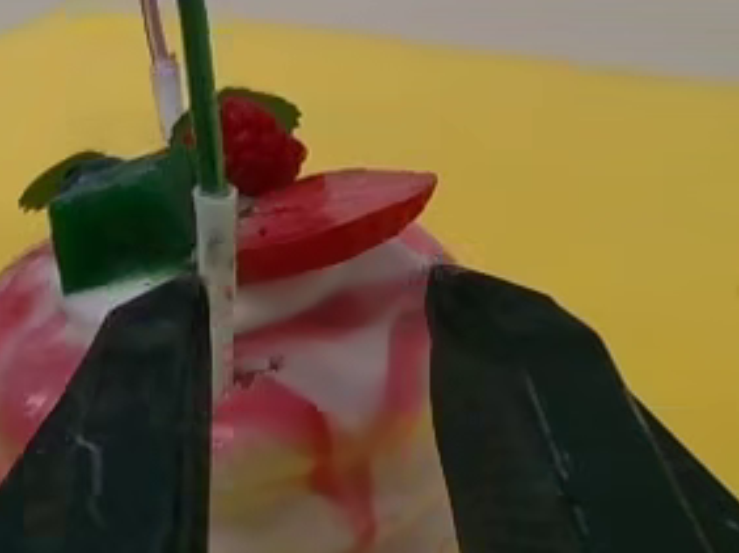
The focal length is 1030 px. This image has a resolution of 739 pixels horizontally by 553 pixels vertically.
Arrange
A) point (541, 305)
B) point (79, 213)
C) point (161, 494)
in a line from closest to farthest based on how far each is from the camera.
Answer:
point (161, 494) → point (541, 305) → point (79, 213)

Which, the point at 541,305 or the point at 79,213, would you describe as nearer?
the point at 541,305

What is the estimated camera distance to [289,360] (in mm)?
134

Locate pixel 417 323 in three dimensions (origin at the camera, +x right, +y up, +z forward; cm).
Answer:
(0.6, -0.6, 14.3)

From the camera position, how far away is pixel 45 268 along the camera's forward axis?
156 millimetres

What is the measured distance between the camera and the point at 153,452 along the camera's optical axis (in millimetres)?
70

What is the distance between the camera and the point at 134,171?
0.454 ft

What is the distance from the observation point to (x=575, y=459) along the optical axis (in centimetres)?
7.1

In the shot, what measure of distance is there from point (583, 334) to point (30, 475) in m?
0.043

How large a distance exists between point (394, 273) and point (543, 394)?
0.233 feet

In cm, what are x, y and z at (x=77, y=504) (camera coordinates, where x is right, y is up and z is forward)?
(-1.9, -1.5, 6.6)

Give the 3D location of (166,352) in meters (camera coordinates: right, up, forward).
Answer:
(-0.016, -0.006, 0.081)

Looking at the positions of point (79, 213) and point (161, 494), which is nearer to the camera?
point (161, 494)

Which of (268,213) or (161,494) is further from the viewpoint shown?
(268,213)

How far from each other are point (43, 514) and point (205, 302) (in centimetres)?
3.1

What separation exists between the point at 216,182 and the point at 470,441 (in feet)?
0.192

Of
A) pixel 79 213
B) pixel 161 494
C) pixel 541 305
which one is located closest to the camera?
pixel 161 494

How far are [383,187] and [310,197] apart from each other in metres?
0.011

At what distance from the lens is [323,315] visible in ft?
0.456

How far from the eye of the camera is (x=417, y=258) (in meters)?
0.150

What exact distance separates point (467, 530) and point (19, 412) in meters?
0.075

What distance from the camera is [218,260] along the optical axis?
0.427ft

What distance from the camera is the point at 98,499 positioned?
6.6cm
